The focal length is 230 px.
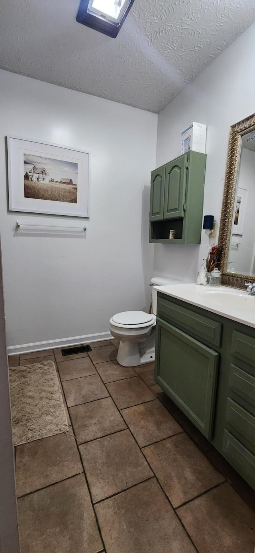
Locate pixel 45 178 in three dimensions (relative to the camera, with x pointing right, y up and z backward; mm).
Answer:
(-753, 893, -2096)

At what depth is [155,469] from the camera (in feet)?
3.76

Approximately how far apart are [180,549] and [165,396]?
0.84 meters

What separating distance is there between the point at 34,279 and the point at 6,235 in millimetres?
463

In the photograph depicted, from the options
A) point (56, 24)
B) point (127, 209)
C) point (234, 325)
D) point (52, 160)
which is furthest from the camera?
point (127, 209)

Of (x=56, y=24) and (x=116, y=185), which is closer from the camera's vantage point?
(x=56, y=24)

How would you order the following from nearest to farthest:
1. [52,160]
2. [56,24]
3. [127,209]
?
[56,24], [52,160], [127,209]

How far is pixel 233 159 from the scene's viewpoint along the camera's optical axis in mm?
1575

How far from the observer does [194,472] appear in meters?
1.14

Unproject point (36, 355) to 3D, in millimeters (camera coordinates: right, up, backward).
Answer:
(-878, -765, -2221)

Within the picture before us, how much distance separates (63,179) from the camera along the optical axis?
2158 millimetres

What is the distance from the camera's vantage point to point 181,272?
2.19 metres

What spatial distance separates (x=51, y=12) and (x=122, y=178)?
125 centimetres

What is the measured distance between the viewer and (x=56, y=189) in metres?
2.14

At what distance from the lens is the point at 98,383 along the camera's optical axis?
5.90 feet

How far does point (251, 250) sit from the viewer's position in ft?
4.94

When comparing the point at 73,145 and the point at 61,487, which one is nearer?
the point at 61,487

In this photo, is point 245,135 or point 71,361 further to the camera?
point 71,361

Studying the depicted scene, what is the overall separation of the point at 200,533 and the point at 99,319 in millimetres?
1835

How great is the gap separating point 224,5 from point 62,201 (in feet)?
5.53

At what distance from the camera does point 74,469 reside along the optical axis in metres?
1.14

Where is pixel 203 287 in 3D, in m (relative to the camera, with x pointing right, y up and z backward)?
(0.55, -0.08, -1.66)

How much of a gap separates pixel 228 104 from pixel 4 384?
206cm
